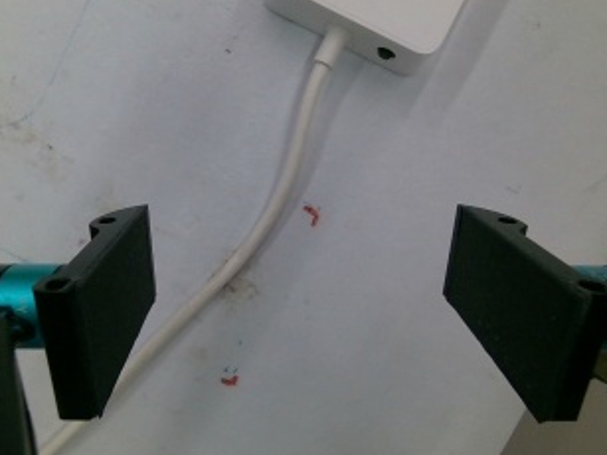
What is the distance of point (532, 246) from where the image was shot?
3.48 inches

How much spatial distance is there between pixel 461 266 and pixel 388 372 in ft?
0.43

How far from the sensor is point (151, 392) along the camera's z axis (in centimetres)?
22.1

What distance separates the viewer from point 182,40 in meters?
0.21

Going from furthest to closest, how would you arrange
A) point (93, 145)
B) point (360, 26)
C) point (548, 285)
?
point (93, 145) → point (360, 26) → point (548, 285)

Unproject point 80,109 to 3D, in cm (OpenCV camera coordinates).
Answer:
(-11.6, -6.1, 21.2)

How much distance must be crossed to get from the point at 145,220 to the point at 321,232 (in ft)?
0.40

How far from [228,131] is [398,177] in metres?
0.09

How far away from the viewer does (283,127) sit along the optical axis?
218 millimetres

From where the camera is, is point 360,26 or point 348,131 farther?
point 348,131

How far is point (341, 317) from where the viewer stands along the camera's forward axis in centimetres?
22.5

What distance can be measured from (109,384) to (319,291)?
0.15 meters

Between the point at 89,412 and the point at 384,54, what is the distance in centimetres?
19.3

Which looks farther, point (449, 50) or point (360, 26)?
point (449, 50)

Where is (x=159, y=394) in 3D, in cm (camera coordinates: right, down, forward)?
(-7.7, 8.9, 22.1)

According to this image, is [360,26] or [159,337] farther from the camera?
[159,337]

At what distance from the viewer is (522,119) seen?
0.23 metres

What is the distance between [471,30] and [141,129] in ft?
0.57

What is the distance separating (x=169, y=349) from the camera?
0.22 meters

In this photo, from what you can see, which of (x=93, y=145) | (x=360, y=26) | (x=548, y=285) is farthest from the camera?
(x=93, y=145)

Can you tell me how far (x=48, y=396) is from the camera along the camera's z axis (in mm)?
218

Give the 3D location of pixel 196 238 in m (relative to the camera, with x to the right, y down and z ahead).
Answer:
(-0.056, 0.006, 0.218)

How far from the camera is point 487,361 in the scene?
231 millimetres
